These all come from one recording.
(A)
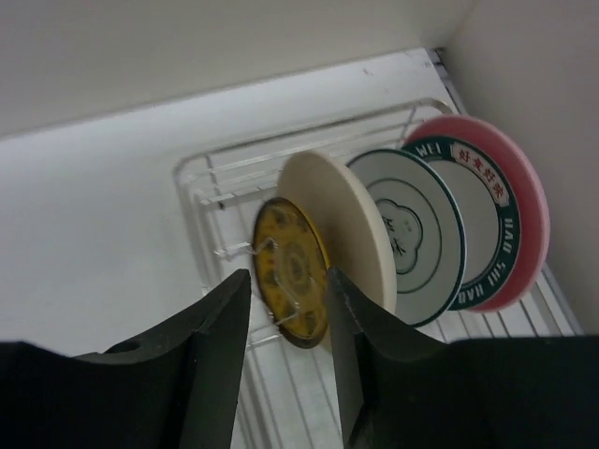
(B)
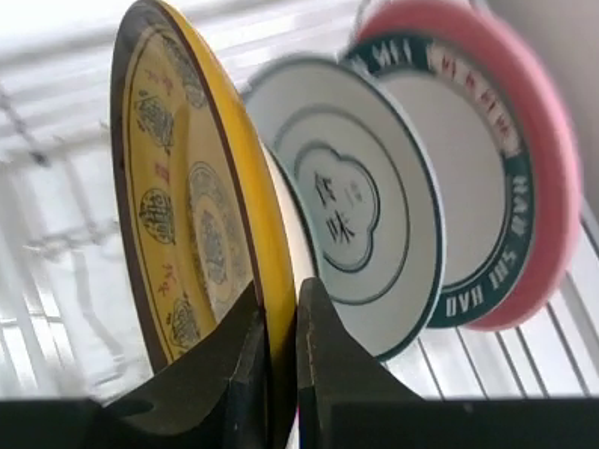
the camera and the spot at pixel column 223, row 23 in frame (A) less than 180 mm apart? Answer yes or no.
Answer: No
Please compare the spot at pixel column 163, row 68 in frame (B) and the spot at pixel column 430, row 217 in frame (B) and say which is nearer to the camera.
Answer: The closer one is the spot at pixel column 163, row 68 in frame (B).
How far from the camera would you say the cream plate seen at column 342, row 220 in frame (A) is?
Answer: I'd estimate 299 mm.
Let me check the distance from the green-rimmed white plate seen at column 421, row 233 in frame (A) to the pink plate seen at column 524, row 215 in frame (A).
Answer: 84 mm or so.
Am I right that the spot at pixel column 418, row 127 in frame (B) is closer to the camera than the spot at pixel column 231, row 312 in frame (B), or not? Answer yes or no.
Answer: No
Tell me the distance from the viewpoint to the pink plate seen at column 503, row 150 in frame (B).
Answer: 300 mm from the camera.
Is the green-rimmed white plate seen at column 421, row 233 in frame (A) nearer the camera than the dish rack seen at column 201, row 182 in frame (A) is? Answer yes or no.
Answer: Yes
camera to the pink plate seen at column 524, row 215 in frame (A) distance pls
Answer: About 298 mm.
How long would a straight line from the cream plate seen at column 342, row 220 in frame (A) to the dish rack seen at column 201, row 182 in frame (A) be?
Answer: Approximately 233 mm.
